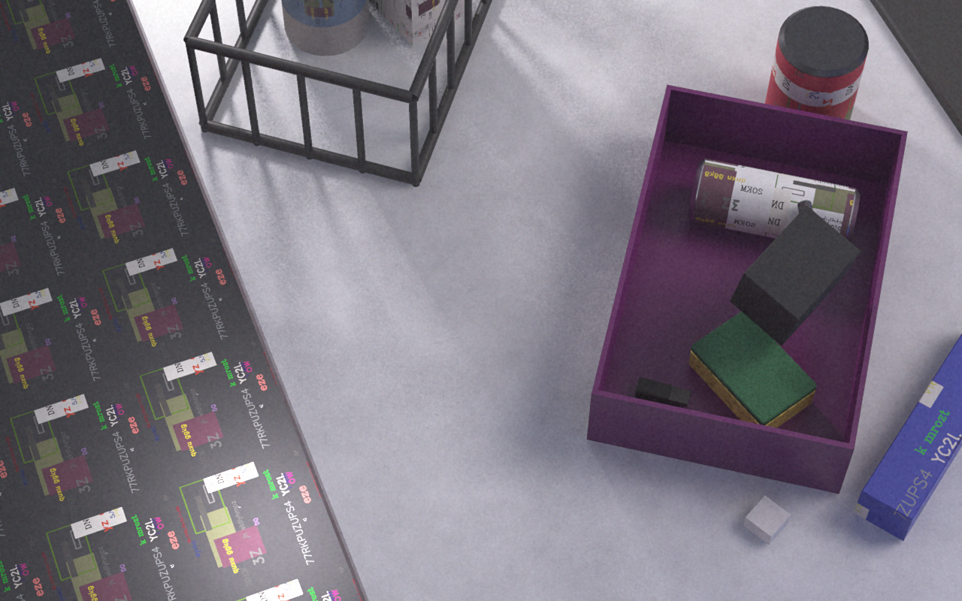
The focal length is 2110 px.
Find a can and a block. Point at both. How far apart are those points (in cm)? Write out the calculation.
Can: at (766, 200), depth: about 171.6 cm
Block: at (766, 520), depth: about 160.9 cm
Difference across the image: about 24.9 cm
Depth difference = 171.6 - 160.9 = 10.7 cm
Total distance = sqrt(difference across the image^2 + depth difference^2) = sqrt(24.9^2 + 10.7^2) = 27.1 cm
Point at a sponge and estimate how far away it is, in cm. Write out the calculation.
Position in the image: (751, 372)
Edge pixels: (711, 332), (792, 416)
Apparent span = sqrt((792 - 711)^2 + (416 - 332)^2) = 117 px
Actual span: about 9.2 cm
Distance = focal length * actual span / apparent span = 2110 * 9.2 / 117 = 165.9 cm
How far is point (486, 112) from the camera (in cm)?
182.5
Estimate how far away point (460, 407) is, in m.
1.675
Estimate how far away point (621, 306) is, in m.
1.687
